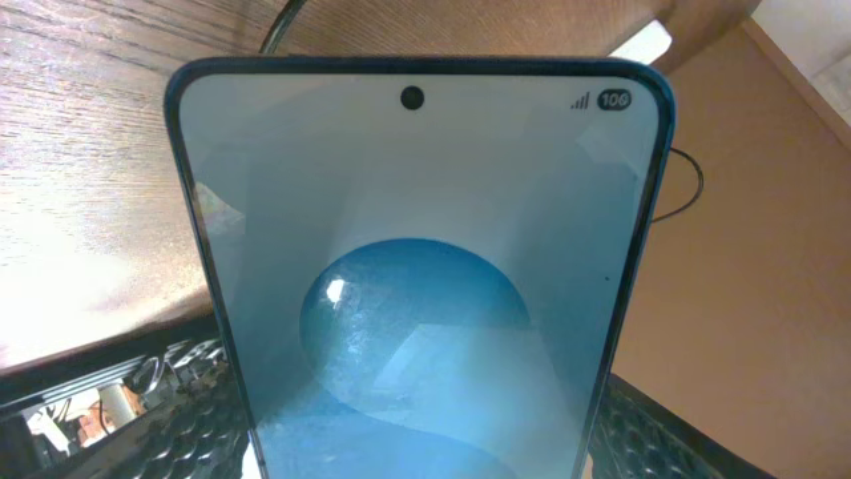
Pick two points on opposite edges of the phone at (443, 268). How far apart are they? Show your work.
Real span ≈ 7.7 cm
Edges: (205, 268), (636, 268)
Apparent span = 636 − 205 = 431 px
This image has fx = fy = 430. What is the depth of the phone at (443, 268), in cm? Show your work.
Depth = focal length × real span ÷ apparent span = 430 × 7.7 ÷ 431 = 7.7 cm
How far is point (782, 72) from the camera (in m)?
0.73
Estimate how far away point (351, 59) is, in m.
0.06
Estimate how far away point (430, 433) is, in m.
0.09
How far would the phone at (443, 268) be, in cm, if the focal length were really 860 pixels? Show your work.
Depth = focal length × real span ÷ apparent span = 860 × 7.7 ÷ 431 = 15.4 cm
